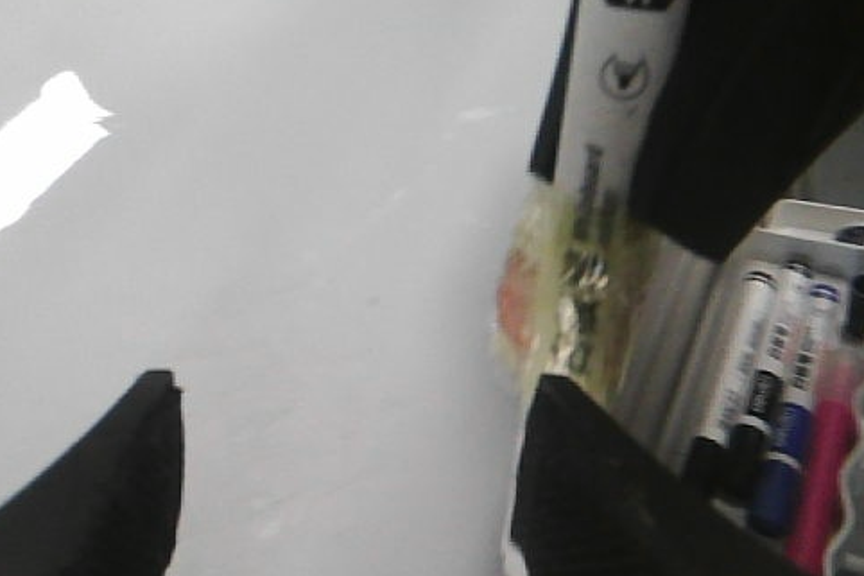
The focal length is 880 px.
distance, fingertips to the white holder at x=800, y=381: 383 mm.
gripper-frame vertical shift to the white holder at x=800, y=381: Down by 167 mm.
